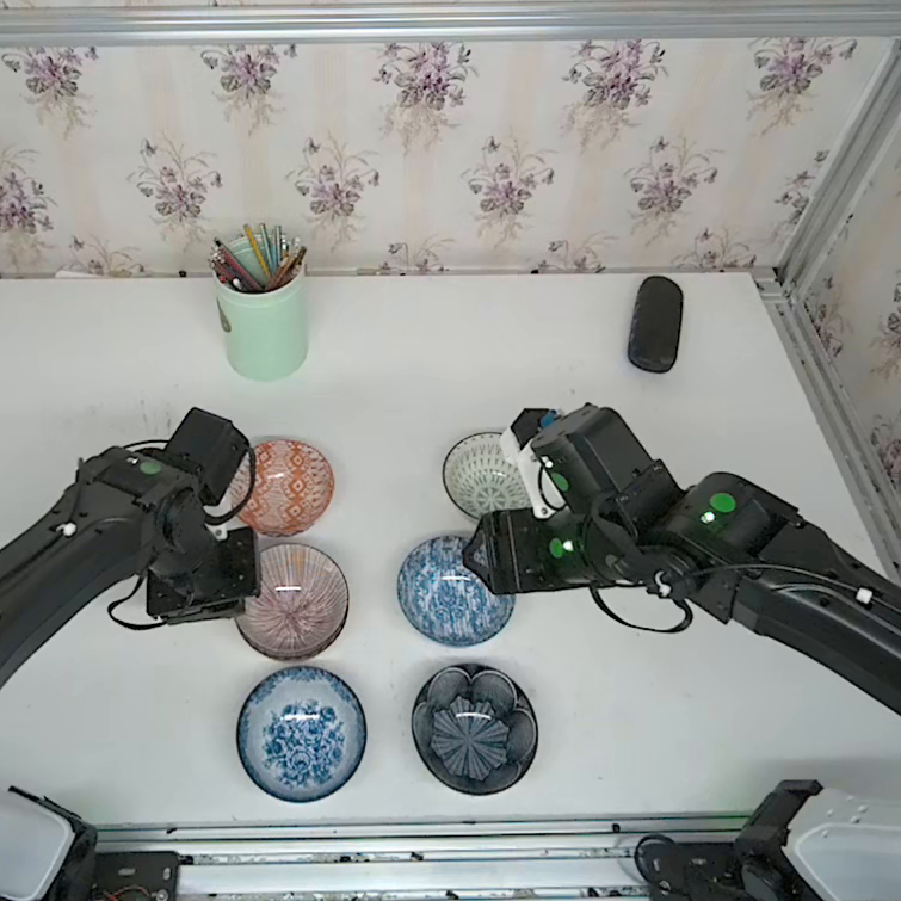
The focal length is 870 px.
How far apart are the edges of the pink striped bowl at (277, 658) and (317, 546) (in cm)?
11.4
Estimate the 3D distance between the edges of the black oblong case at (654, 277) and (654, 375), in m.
0.160
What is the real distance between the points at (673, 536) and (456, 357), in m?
0.610
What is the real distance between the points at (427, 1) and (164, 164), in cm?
39.6
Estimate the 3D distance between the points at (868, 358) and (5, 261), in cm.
117.5
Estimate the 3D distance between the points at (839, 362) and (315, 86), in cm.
79.2
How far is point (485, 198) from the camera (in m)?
1.189
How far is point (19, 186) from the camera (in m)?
1.165
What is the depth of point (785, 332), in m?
1.194
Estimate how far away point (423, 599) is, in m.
0.907
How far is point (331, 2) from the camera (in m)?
0.985
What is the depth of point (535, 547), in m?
0.688
